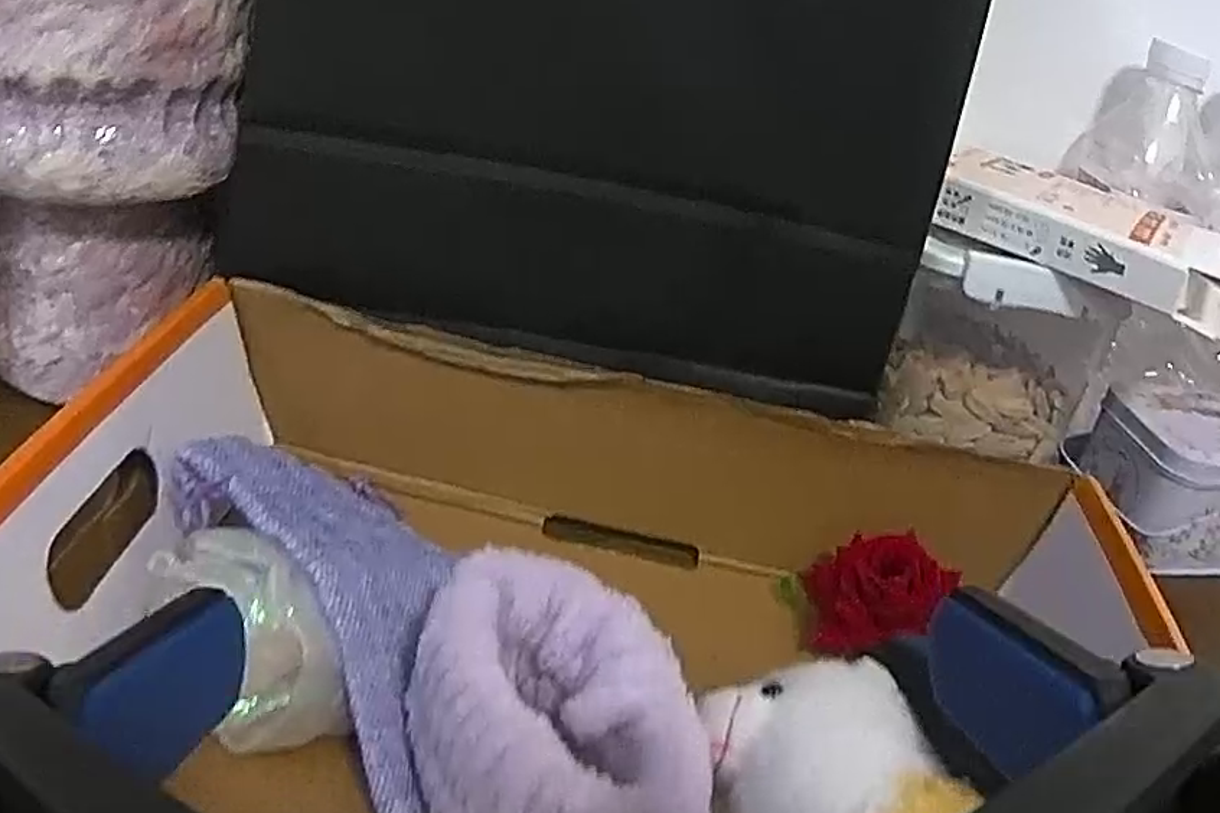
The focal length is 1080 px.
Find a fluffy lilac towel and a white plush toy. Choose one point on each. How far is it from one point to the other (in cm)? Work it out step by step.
Fluffy lilac towel: at (558, 732), depth: about 24.4 cm
White plush toy: at (829, 784), depth: about 22.1 cm
Offset across the image: about 6.1 cm
Depth offset = 24.4 - 22.1 = 2.3 cm
Total distance = sqrt(offset across the image^2 + depth offset^2) = sqrt(6.1^2 + 2.3^2) = 6.5 cm
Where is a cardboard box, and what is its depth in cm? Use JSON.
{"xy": [678, 492], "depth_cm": 38.6}
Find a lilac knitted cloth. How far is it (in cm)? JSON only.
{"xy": [374, 577], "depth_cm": 28.5}
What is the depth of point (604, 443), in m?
0.38
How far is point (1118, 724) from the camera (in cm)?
8.2
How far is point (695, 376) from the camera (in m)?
0.41
